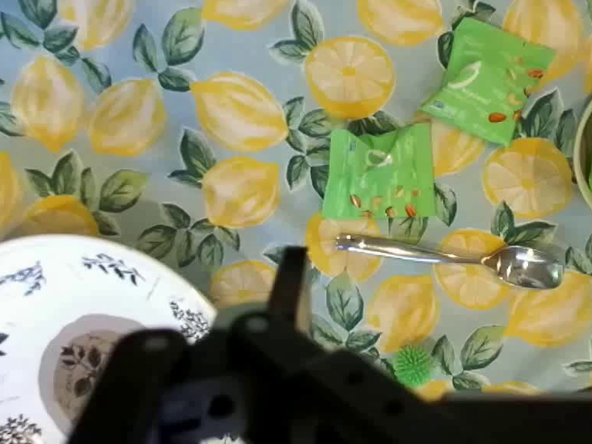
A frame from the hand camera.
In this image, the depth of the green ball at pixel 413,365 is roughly 54.8 cm.
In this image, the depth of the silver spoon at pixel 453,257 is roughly 51.6 cm.
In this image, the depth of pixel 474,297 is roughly 52.3 cm.
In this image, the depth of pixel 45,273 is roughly 56.4 cm.
